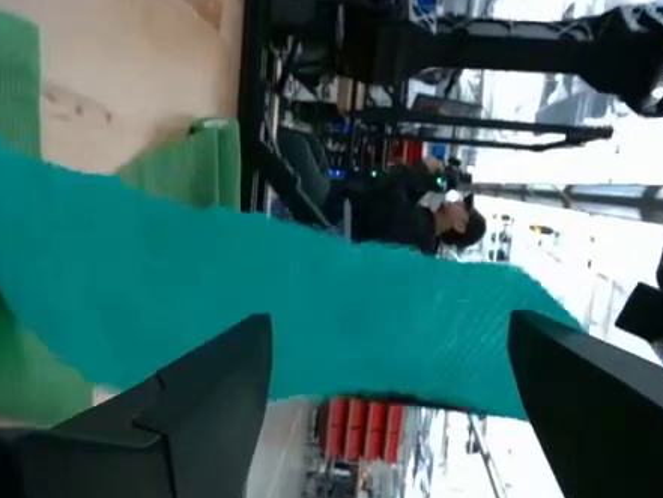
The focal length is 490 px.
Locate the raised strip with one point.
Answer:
(305, 288)

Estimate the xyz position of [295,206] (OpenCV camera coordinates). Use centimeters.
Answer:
(-3.8, -4.4, 51.3)

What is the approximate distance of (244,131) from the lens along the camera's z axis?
498 millimetres

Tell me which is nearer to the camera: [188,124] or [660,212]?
[188,124]

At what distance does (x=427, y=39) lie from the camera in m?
0.462

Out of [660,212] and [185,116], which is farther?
[660,212]

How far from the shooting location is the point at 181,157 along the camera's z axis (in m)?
0.354

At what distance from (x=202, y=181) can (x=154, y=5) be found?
4.97 inches

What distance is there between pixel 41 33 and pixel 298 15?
31.2cm

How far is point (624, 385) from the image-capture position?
0.220ft

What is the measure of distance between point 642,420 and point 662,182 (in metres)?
3.213

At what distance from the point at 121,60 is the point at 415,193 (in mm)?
2077

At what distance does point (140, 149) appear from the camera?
31.2 centimetres

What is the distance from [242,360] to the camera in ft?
0.277

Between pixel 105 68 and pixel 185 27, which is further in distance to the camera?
pixel 185 27

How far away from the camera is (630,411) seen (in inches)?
2.57

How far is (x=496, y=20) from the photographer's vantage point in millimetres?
473

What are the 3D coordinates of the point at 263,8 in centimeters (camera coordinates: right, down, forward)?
(-6.7, -23.8, 47.9)
